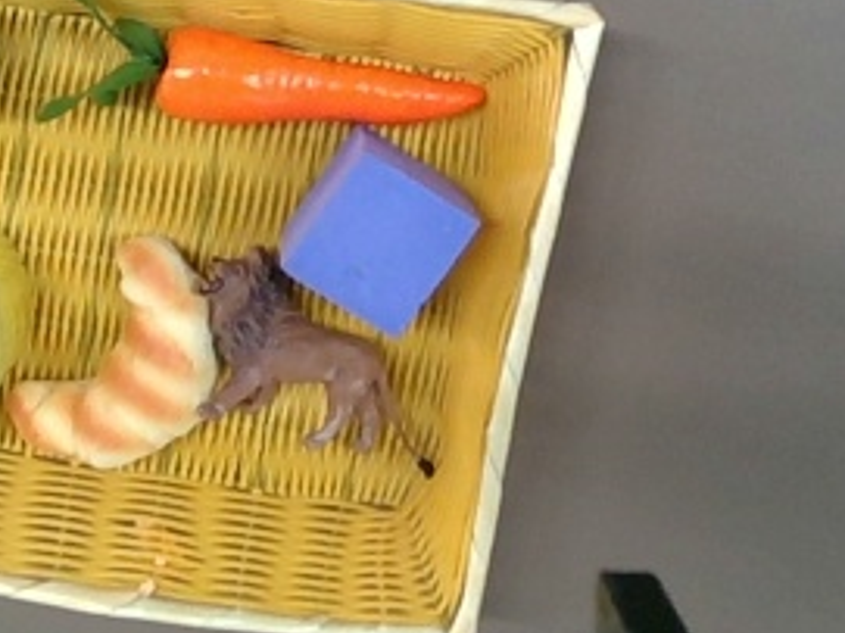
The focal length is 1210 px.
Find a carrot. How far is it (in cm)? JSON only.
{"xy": [216, 76], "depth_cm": 51.5}
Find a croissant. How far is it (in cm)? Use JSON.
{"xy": [113, 419], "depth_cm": 54.9}
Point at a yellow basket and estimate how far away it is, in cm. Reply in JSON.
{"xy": [244, 528], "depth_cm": 56.9}
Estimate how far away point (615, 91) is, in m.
0.550
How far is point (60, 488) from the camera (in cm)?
57.7
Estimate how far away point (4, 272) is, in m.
0.548
